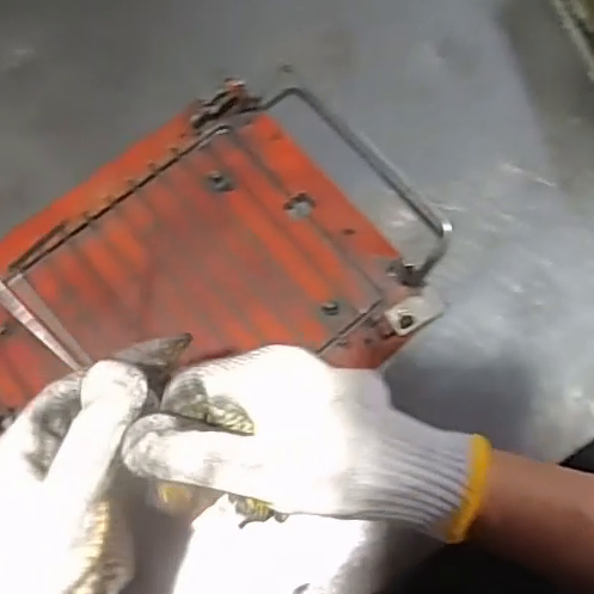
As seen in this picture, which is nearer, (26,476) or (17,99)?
(26,476)

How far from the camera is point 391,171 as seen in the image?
0.51 m

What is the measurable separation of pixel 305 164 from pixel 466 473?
0.28 metres

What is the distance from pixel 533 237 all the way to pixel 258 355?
0.27 meters

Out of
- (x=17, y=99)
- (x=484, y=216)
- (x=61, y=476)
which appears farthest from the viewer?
(x=17, y=99)

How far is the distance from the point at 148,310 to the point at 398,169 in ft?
0.69

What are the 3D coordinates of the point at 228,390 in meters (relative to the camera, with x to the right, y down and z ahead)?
(-0.029, 0.040, 0.291)

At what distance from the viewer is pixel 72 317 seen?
1.544 feet

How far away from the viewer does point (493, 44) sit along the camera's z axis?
525 mm

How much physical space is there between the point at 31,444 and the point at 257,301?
20.9 centimetres

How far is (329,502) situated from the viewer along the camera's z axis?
0.903 ft

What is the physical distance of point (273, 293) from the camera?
1.535 ft

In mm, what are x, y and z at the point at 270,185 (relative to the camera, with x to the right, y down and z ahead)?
(-19, -80, 489)

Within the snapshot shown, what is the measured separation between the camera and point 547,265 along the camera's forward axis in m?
0.48

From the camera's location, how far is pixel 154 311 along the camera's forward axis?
1.545ft

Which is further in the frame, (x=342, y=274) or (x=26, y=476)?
(x=342, y=274)

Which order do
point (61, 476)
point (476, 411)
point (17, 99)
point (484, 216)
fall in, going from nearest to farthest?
point (61, 476)
point (476, 411)
point (484, 216)
point (17, 99)

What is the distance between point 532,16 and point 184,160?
294mm

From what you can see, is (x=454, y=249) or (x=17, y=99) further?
(x=17, y=99)

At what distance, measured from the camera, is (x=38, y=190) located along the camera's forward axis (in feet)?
1.71

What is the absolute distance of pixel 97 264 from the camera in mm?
478

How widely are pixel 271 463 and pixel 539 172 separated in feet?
1.07

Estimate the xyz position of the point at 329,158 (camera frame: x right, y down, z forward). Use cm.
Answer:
(2.4, -10.4, 51.4)
